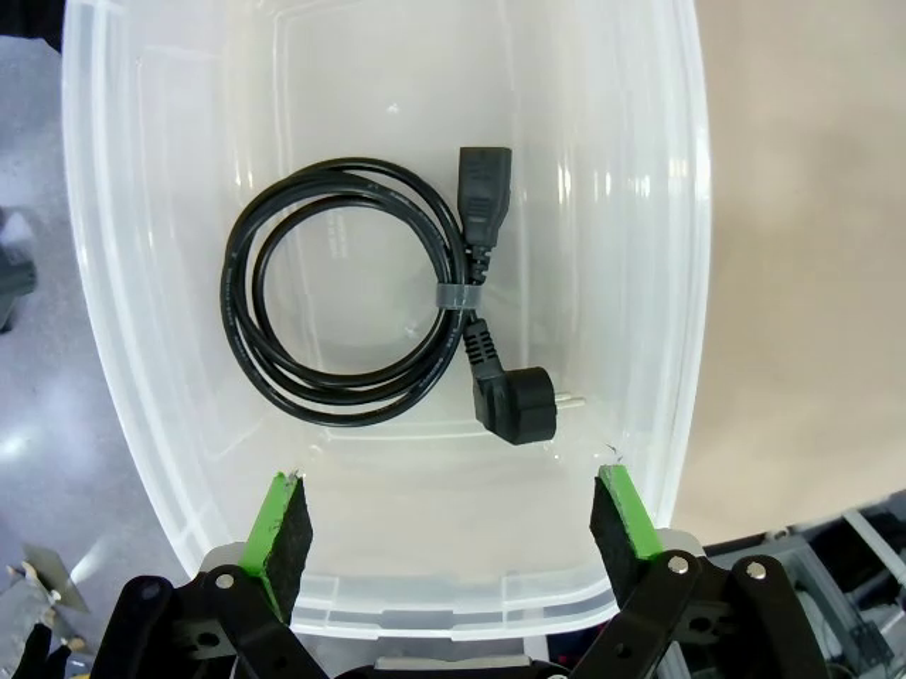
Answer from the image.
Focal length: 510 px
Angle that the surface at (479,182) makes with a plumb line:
75°
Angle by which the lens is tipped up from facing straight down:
19°
